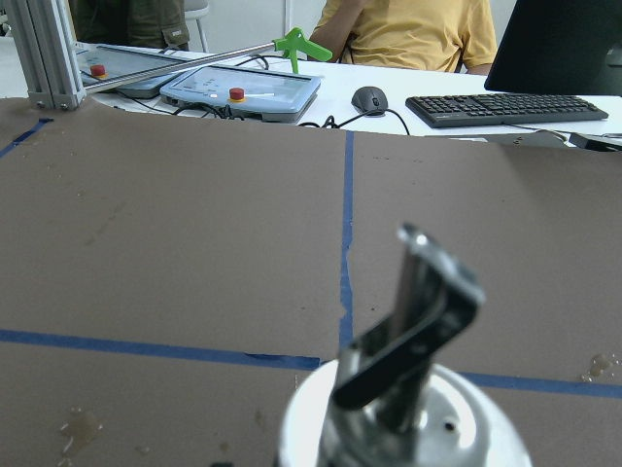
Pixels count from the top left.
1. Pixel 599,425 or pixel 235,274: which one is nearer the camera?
Pixel 599,425 is nearer.
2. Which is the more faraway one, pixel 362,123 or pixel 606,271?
Pixel 362,123 is deeper.
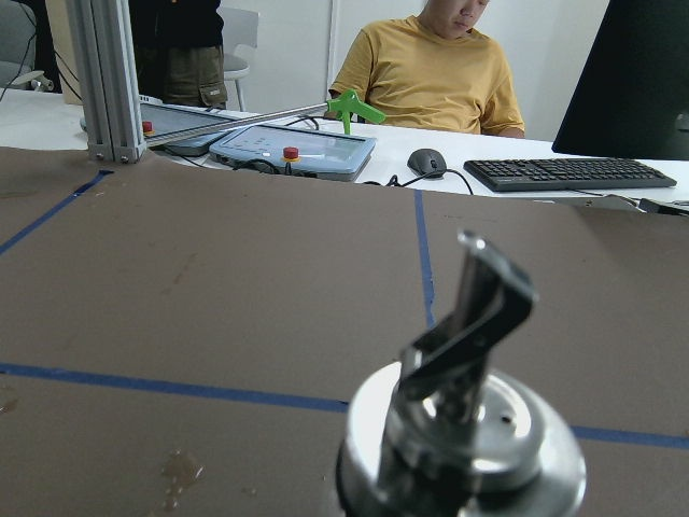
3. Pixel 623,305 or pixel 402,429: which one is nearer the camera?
Pixel 402,429 is nearer.
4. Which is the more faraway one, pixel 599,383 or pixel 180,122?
Pixel 180,122 is deeper.
